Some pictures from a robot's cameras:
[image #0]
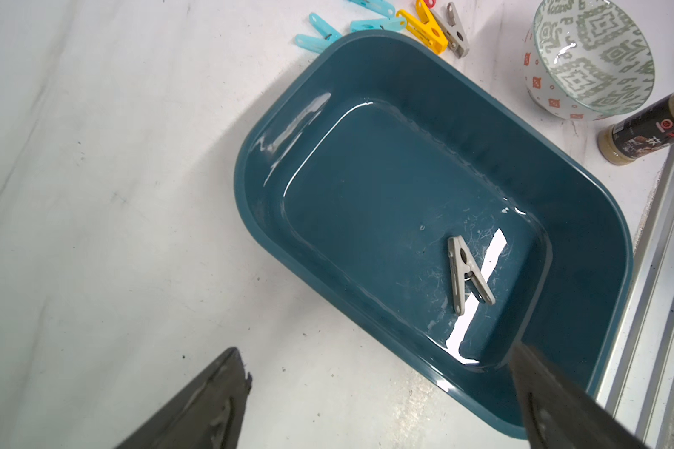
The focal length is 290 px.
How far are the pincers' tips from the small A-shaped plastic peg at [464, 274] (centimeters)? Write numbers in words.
Fifteen centimetres
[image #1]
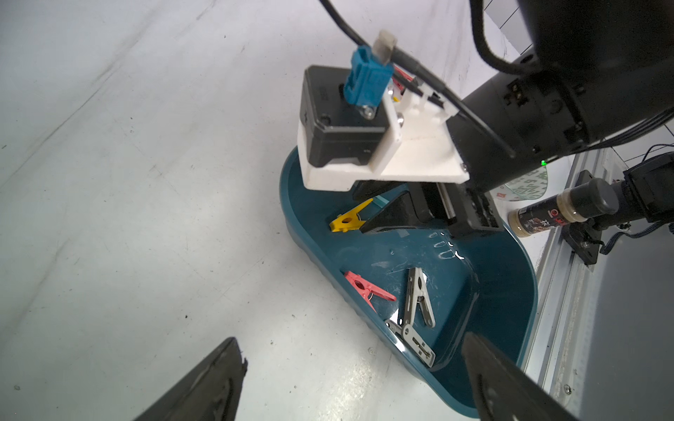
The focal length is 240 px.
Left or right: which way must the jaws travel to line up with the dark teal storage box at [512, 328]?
Right
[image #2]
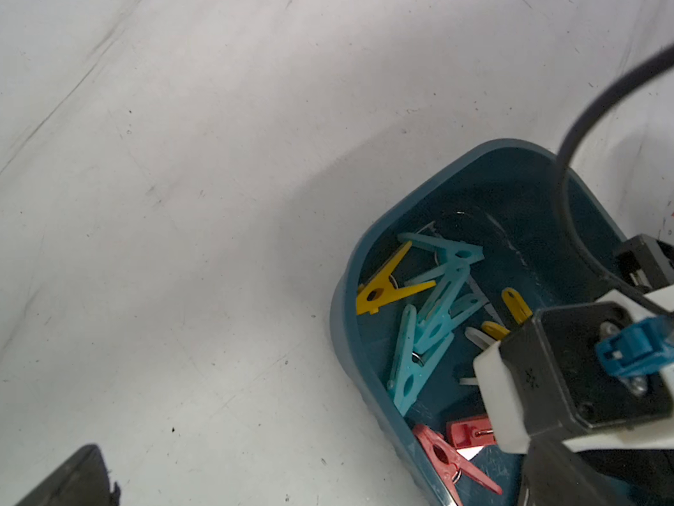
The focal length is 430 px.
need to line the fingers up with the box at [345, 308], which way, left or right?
Right
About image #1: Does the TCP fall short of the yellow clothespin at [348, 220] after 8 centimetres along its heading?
Yes
